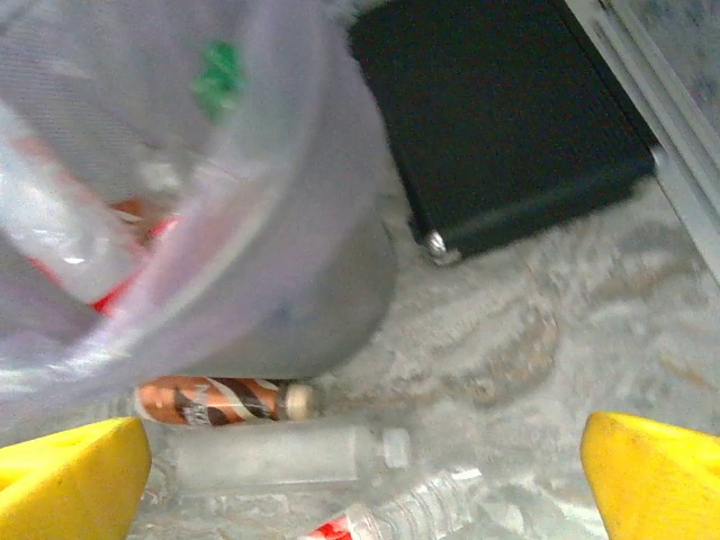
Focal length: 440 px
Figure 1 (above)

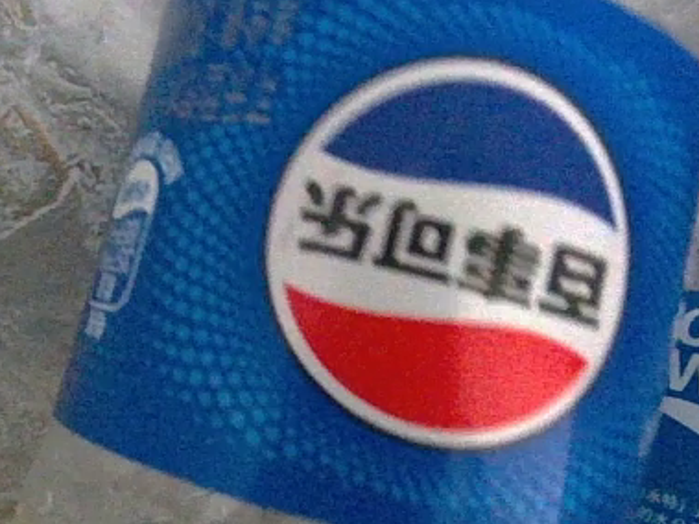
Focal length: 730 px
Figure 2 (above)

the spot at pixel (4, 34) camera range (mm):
83
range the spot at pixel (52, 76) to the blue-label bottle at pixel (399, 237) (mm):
54
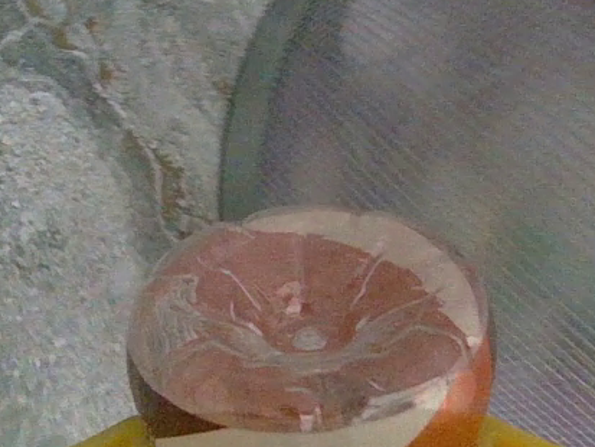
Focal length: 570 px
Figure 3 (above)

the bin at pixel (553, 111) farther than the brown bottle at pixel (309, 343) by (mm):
72
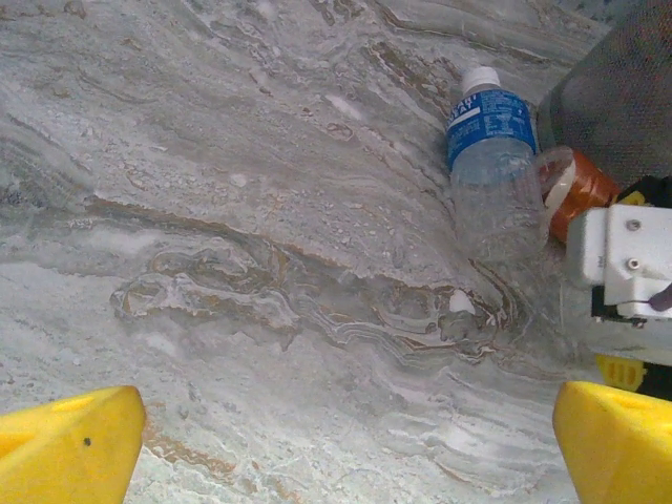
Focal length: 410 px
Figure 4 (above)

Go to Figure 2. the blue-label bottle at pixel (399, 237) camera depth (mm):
56
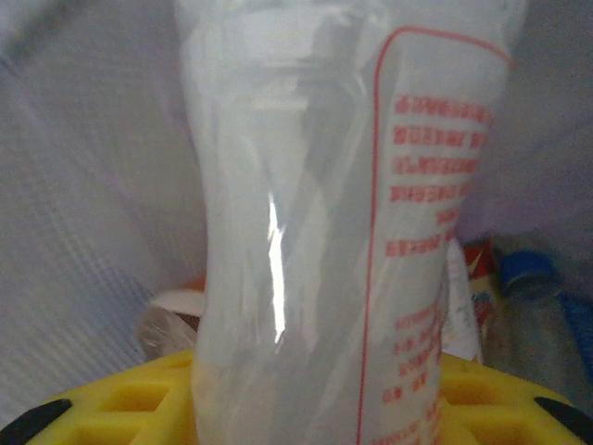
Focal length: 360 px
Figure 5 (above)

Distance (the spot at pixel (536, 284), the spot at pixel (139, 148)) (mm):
207
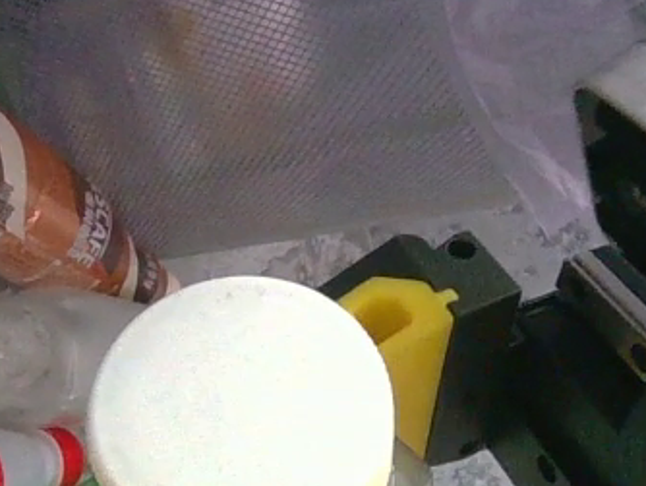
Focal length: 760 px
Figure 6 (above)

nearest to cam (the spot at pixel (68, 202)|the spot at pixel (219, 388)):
spot at pixel (219, 388)
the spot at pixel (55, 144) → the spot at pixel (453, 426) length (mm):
237
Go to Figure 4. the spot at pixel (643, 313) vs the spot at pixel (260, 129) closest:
spot at pixel (643, 313)
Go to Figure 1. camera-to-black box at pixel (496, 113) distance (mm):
397
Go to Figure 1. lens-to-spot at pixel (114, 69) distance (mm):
312
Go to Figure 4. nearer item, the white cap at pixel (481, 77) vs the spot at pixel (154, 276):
spot at pixel (154, 276)
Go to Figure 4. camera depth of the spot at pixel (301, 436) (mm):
230
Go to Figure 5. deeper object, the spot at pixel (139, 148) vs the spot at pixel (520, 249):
spot at pixel (520, 249)
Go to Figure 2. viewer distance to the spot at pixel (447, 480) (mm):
56
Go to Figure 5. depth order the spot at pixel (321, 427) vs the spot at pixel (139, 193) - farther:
spot at pixel (139, 193)
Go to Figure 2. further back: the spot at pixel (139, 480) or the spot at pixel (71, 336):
spot at pixel (71, 336)
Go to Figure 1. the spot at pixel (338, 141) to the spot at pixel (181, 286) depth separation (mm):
27
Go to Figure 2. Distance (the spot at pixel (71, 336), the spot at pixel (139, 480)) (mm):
36
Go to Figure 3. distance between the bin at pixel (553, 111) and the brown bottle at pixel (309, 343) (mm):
109
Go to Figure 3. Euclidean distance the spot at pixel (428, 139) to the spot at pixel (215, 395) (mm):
124
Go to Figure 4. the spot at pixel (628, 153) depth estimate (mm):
335
